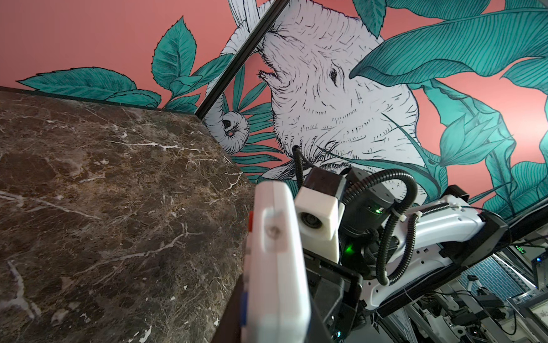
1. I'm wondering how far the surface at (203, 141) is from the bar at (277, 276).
As the crow flies, the bar at (277, 276) to the surface at (203, 141) is 75.9cm.
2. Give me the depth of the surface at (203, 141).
The estimated depth of the surface at (203, 141) from the camera is 75.9cm.
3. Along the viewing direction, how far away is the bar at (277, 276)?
The distance from the camera to the bar at (277, 276) is 5.7cm.
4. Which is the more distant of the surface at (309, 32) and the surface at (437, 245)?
As for the surface at (309, 32) and the surface at (437, 245), the farther away is the surface at (309, 32).
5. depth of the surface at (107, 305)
The depth of the surface at (107, 305) is 28.2cm.
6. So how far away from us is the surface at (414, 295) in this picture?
The surface at (414, 295) is at a depth of 75.3cm.
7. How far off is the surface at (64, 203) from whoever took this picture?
In this image, the depth of the surface at (64, 203) is roughly 31.7cm.
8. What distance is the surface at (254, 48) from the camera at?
From the viewpoint of this photo, the surface at (254, 48) is 81.9cm away.
